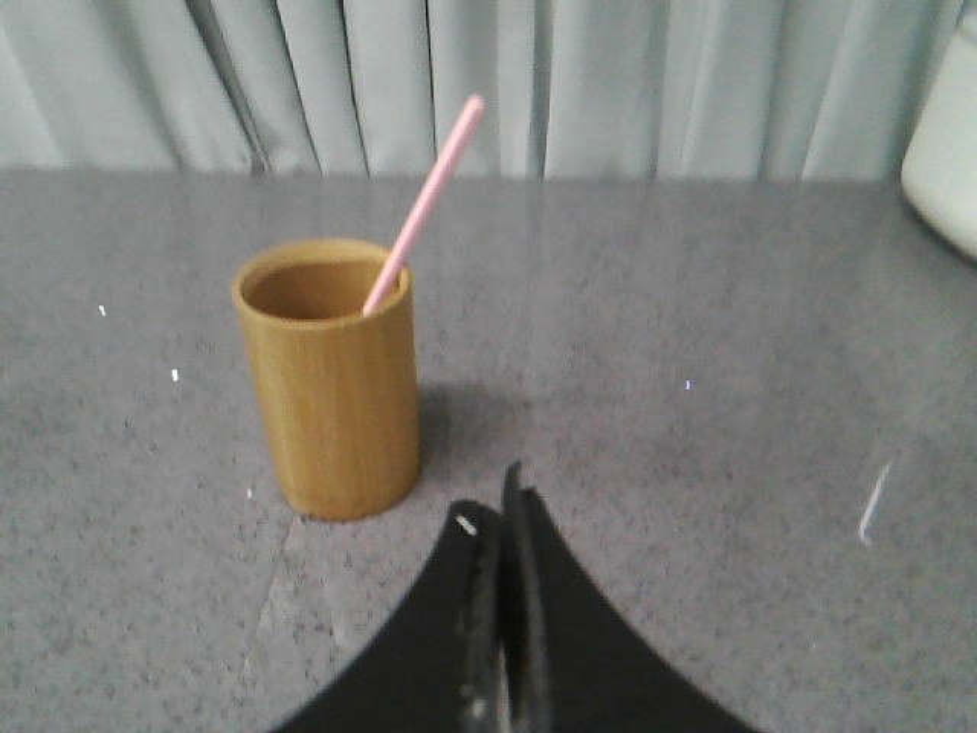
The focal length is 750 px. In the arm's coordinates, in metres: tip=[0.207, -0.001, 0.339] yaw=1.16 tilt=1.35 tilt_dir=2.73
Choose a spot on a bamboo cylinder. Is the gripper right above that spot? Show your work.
Bamboo cylinder: at (328, 377)
Going straight down, the gripper lands: below the image
Error right in the image ≈ -0.078 m
Error up in the image ≈ 0.196 m
Image right, in the arm's axes = (cos(yaw), sin(yaw)) = (cos(1.16), sin(1.16)) = (0.399, 0.917)
Image up, in the arm's axes = (-sin(yaw), cos(yaw)) = (-0.917, 0.399)
Move = error right · image right + error up · image up = -0.078 · (0.399, 0.917) + 0.196 · (-0.917, 0.399) = (-0.211, 0.007) m
Target = tip + move = (0.207, -0.001) + (-0.211, 0.007) = (-0.004, 0.006) m
Length of the move = √((-0.211)² + 0.007²) = 0.211 m
Lined up (within 0.02 m)? 0.211 ≥ 0.02, so no
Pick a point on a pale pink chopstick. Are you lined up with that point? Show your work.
Pale pink chopstick: at (423, 202)
Going straight down, the gripper lands: below the image
Error right in the image ≈ -0.033 m
Error up in the image ≈ 0.244 m
Image right, in the arm's axes = (cos(yaw), sin(yaw)) = (cos(1.16), sin(1.16)) = (0.399, 0.917)
Image up, in the arm's axes = (-sin(yaw), cos(yaw)) = (-0.917, 0.399)
Move = error right · image right + error up · image up = -0.033 · (0.399, 0.917) + 0.244 · (-0.917, 0.399) = (-0.237, 0.067) m
Target = tip + move = (0.207, -0.001) + (-0.237, 0.067) = (-0.030, 0.066) m
Length of the move = √((-0.237)² + 0.067²) = 0.246 m
Lined up (within 0.02 m)? 0.246 ≥ 0.02, so no
